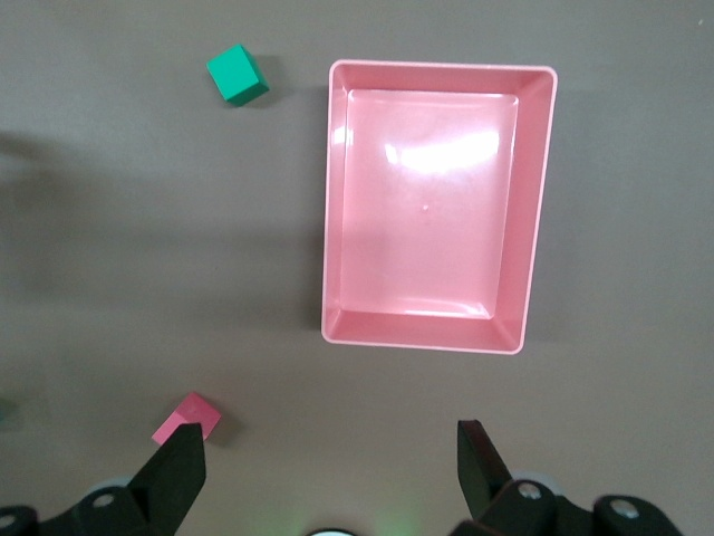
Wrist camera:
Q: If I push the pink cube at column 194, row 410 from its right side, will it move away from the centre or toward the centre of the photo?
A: away from the centre
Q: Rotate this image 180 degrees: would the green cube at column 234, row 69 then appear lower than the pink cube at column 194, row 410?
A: yes
